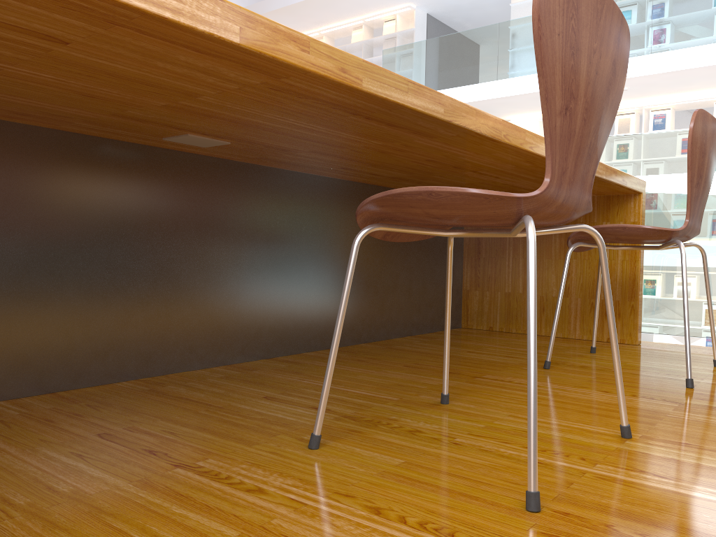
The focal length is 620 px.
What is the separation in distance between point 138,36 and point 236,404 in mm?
757

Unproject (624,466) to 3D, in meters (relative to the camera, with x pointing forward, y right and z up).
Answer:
(0.92, 0.40, -0.30)

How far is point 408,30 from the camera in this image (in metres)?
10.0

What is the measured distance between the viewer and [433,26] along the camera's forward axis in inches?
410

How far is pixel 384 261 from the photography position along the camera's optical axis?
2248 millimetres

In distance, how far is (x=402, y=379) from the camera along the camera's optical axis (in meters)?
1.55

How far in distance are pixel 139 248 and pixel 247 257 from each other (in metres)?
0.34

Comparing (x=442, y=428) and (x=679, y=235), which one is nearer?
(x=442, y=428)

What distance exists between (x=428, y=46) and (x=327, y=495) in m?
8.51

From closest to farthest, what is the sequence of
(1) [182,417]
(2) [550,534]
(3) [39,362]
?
(2) [550,534] → (1) [182,417] → (3) [39,362]

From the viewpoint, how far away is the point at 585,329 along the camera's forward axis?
7.83ft

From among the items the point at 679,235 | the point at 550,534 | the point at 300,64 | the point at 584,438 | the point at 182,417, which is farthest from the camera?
the point at 679,235

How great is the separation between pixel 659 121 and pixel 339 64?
7.96 meters

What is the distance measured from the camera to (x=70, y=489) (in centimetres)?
79

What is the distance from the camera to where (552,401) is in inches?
52.7

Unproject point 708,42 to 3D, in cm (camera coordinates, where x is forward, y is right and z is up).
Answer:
(645, 365, 235)

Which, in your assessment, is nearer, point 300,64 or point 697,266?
point 300,64

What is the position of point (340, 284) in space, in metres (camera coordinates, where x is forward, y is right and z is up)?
(2.06, -0.06, -0.05)

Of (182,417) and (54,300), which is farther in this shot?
(54,300)

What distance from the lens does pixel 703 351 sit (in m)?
2.16

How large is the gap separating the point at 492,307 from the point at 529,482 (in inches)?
75.1

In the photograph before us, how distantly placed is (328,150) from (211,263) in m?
0.44

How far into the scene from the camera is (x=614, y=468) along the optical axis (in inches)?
35.9
